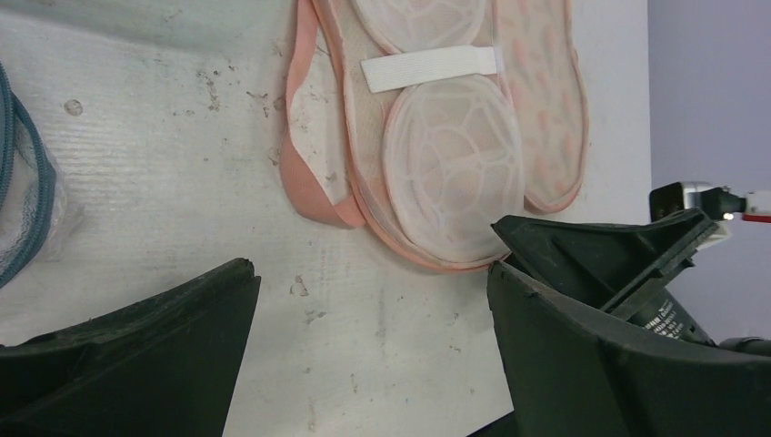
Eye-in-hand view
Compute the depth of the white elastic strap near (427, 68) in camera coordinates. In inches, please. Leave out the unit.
12.2

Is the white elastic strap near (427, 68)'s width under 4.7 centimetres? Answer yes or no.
yes

